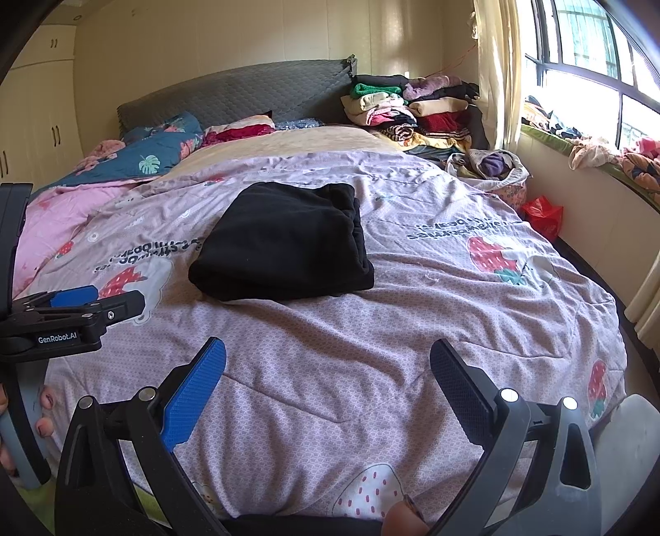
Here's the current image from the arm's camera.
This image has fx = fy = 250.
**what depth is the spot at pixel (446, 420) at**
15.7 cm, roughly.

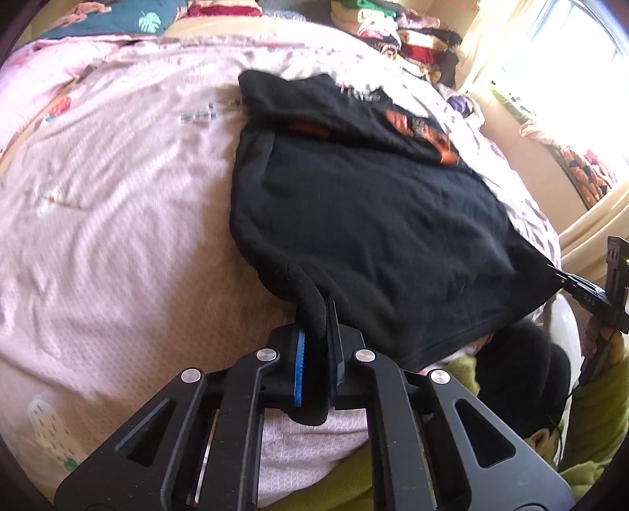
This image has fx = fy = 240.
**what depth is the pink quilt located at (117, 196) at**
15.0 cm, roughly.

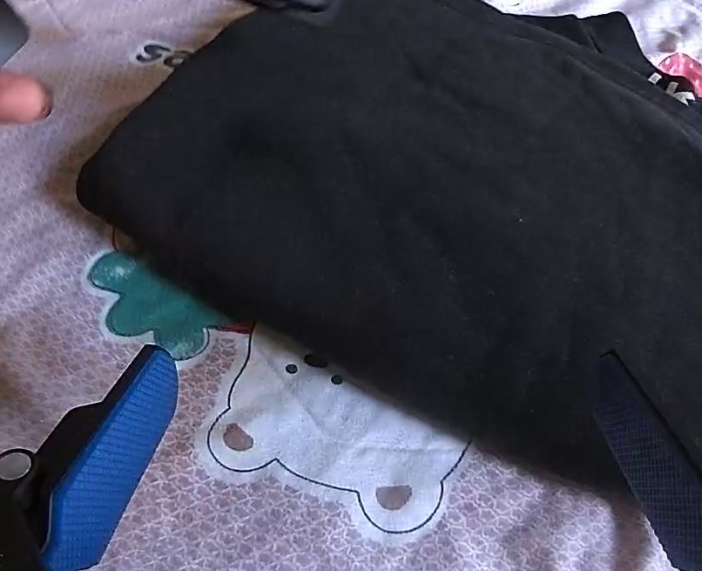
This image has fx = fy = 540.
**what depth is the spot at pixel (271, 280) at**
16.2 cm, roughly.

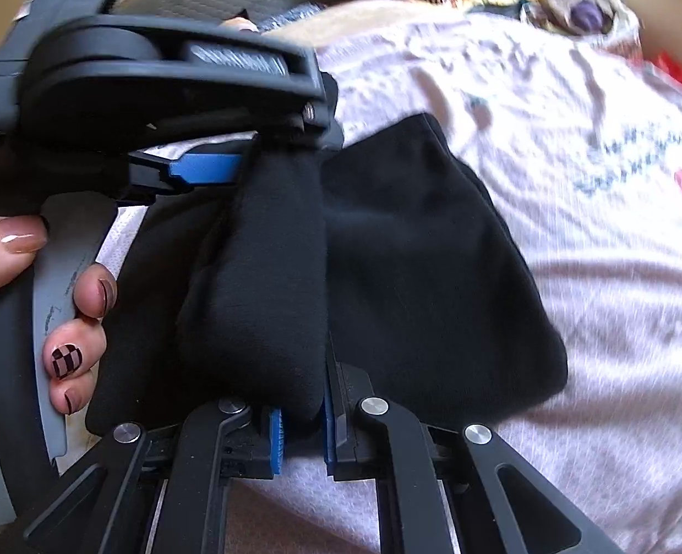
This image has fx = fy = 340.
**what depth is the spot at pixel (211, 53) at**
6.9 cm, roughly.

